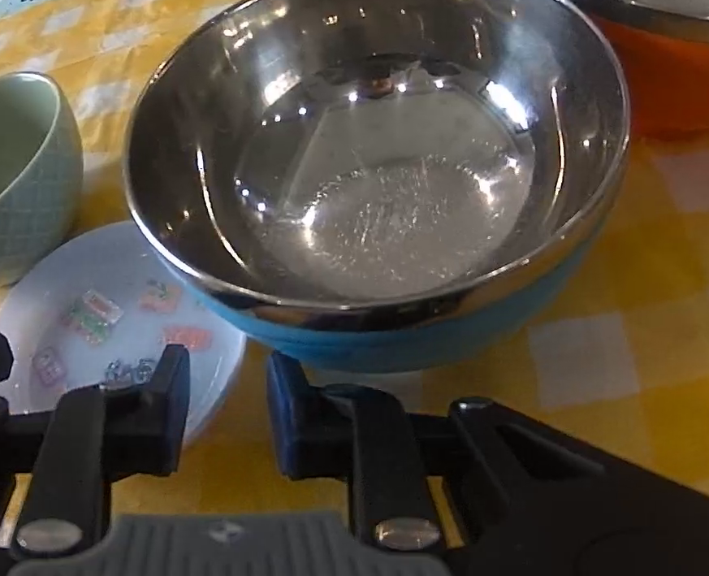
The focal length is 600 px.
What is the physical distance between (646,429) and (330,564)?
0.128 metres

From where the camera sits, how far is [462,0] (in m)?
0.163

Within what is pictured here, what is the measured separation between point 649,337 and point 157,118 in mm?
155

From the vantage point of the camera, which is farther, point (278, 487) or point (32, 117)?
point (32, 117)

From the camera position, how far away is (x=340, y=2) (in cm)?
17.0

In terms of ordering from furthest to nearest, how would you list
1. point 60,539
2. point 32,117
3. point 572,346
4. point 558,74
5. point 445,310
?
1. point 32,117
2. point 572,346
3. point 558,74
4. point 445,310
5. point 60,539

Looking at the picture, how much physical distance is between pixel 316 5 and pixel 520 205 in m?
0.086

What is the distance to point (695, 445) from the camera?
0.479ft

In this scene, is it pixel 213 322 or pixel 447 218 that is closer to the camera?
pixel 447 218

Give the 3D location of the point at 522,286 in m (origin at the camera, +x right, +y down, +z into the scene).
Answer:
(0.032, 0.000, 0.111)

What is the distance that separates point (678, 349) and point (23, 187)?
21.0 cm

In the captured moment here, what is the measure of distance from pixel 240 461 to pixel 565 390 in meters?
0.093

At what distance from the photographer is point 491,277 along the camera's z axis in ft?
0.357

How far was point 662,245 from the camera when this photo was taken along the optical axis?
0.182 metres

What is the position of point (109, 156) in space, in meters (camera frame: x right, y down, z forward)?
(-0.109, -0.058, 0.253)

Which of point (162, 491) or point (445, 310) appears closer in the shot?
point (445, 310)

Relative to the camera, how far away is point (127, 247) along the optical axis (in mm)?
206

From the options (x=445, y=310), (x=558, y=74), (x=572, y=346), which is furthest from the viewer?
(x=572, y=346)

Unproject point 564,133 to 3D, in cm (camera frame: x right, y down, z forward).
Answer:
(5.5, -3.7, 14.6)

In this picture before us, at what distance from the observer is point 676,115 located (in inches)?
6.92

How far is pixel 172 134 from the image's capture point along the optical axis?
156 millimetres

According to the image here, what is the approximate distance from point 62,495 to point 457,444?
54 millimetres

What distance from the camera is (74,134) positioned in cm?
20.2
